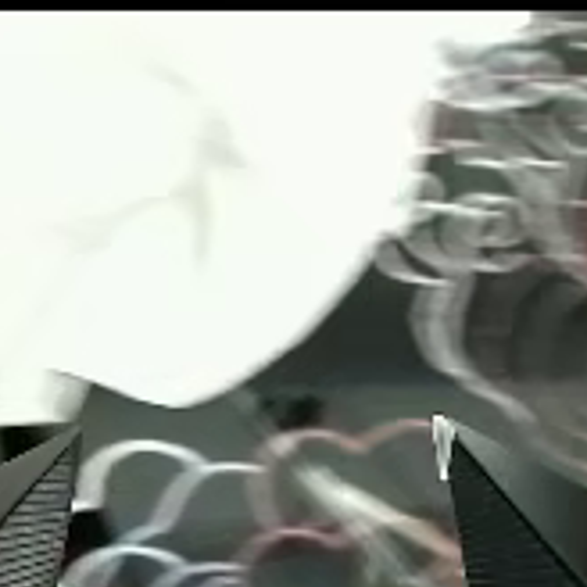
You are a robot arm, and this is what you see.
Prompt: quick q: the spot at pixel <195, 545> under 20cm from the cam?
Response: no

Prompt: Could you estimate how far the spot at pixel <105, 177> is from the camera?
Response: It's 31.4cm away.

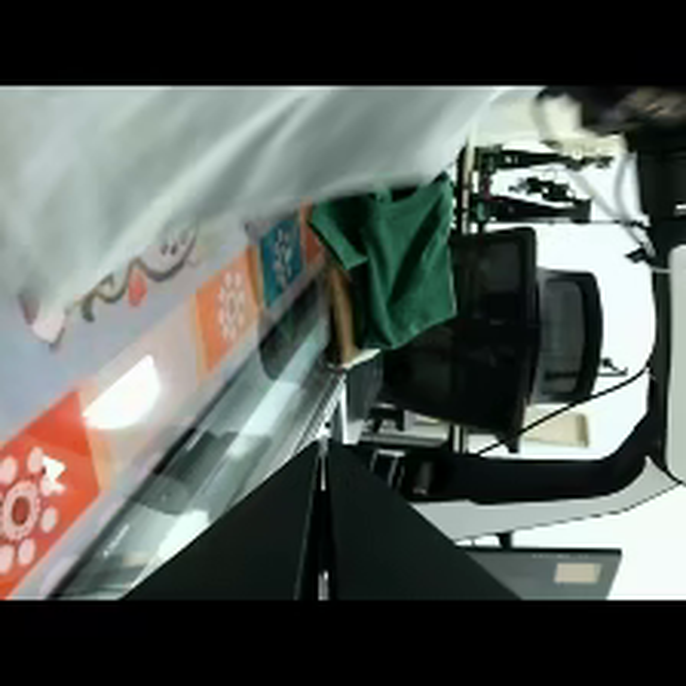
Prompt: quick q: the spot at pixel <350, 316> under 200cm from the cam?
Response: yes

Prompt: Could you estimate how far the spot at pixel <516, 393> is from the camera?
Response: It's 169.7cm away.

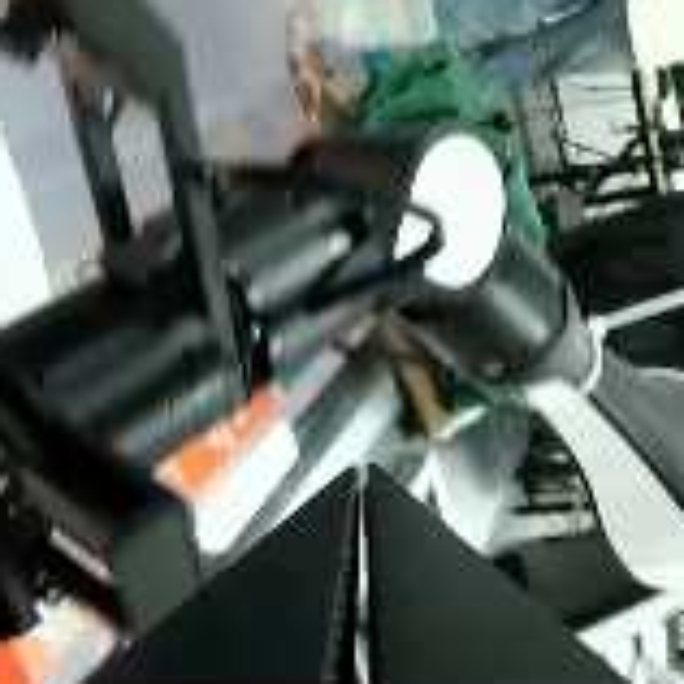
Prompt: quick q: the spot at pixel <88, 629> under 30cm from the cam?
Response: no

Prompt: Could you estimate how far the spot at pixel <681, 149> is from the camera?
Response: It's 248.3cm away.

